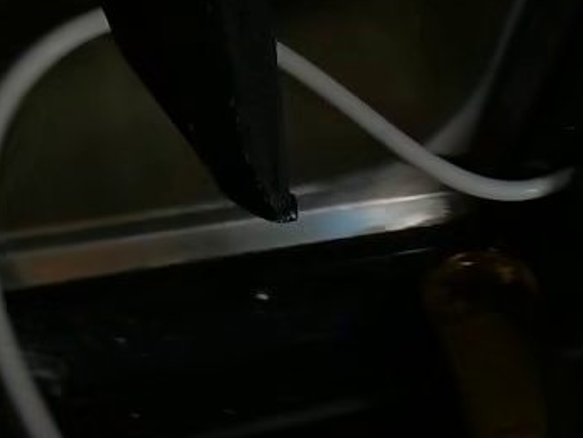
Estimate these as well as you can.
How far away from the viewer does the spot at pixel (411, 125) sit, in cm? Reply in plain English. Looking through the camera, the spot at pixel (411, 125) is about 33 centimeters away.
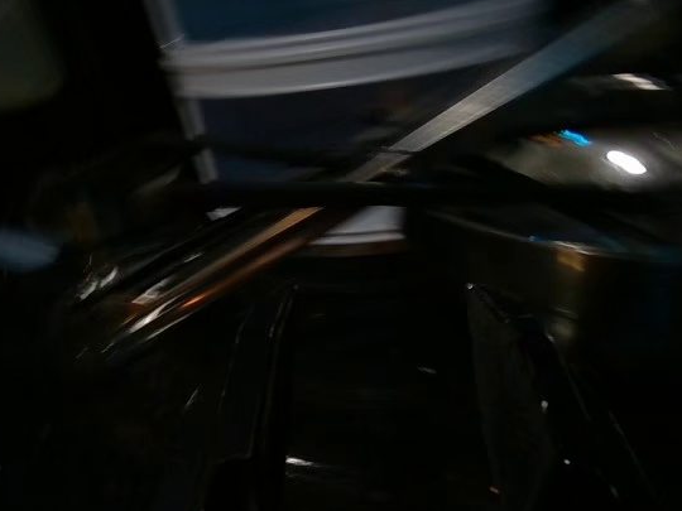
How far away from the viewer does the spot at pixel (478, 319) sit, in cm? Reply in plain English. Looking through the camera, the spot at pixel (478, 319) is about 10 centimeters away.
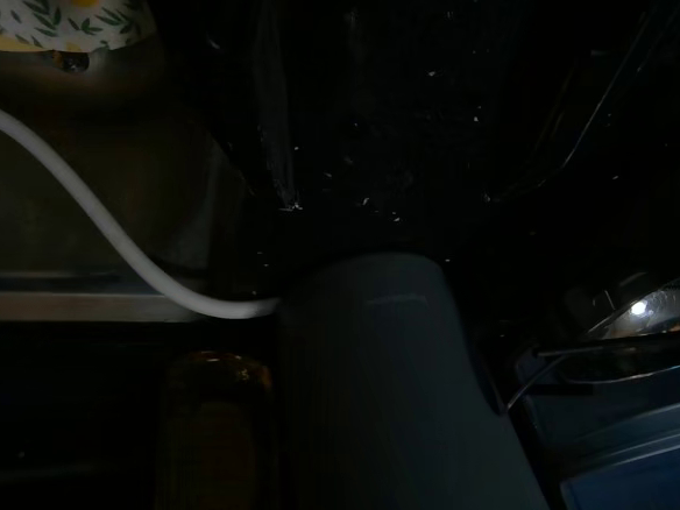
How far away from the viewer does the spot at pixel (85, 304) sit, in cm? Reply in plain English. Looking through the camera, the spot at pixel (85, 304) is about 30 centimeters away.
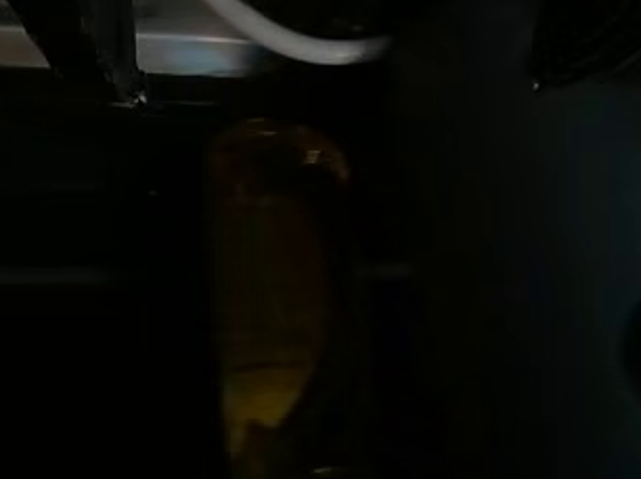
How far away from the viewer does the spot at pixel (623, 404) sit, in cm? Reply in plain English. Looking through the camera, the spot at pixel (623, 404) is about 25 centimeters away.
